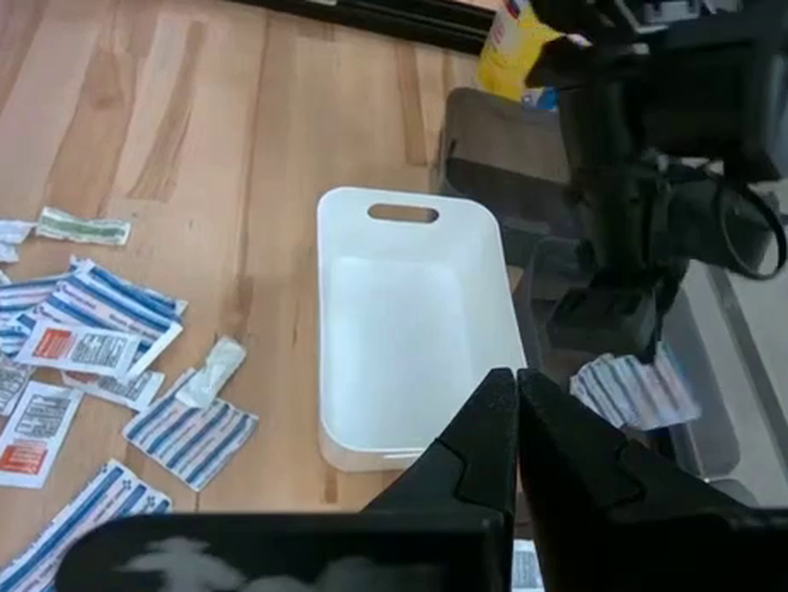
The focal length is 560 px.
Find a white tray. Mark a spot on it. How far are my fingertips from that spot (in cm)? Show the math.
Where the fingertips would meet: pixel (528, 398), depth ≈ 10.9 cm
White tray: pixel (418, 331), depth ≈ 46.2 cm
Ahead = object depth - fingertip depth = 46.2 - 10.9 = 35.3 cm
Right of the fingertips ≈ -5.7 cm
Down from the fingertips ≈ 0.4 cm
Total distance = √(ahead² + right² + down²) = √(35.3² + (-5.7)² + 0.4²) = 35.8 cm
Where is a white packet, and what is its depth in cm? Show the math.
Pixel: (31, 437)
Edge pixels: (7, 425), (58, 450)
Span in pixels = √((58 - 7)² + (450 - 425)²) = 57 px
Real span ≈ 3.3 cm
Distance from the camera = focal length · real span / span in pixels = 560 · 3.3 / 57 = 32.4 cm
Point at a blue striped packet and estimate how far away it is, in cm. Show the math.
Pixel: (191, 437)
Edge pixels: (157, 402), (229, 456)
Span in pixels = √((229 - 157)² + (456 - 402)²) = 90 px
Real span ≈ 6.1 cm
Distance from the camera = focal length · real span / span in pixels = 560 · 6.1 / 90 = 38.0 cm
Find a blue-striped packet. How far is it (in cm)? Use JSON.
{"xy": [115, 495], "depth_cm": 33.3}
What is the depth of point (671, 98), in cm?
26.0
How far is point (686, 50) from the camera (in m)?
0.250
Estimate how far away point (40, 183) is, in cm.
41.6
